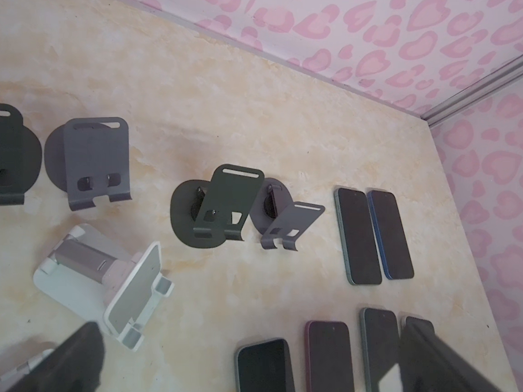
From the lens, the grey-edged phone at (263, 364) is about 348 millimetres away.
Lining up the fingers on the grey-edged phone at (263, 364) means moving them 18 millimetres to the right and 257 millimetres down.
